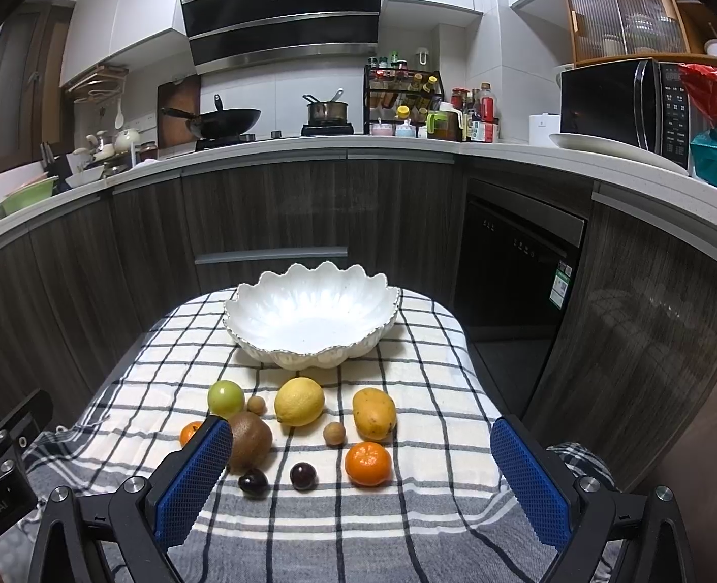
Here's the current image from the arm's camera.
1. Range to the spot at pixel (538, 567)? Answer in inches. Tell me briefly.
Looking through the camera, the spot at pixel (538, 567) is about 6.3 inches away.
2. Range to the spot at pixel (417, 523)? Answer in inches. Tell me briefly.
Looking through the camera, the spot at pixel (417, 523) is about 9.0 inches away.
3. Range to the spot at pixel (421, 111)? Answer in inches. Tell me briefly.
Looking through the camera, the spot at pixel (421, 111) is about 45.9 inches away.
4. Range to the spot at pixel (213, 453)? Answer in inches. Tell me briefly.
Looking through the camera, the spot at pixel (213, 453) is about 3.3 inches away.
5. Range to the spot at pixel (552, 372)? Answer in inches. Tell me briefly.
Looking through the camera, the spot at pixel (552, 372) is about 20.7 inches away.
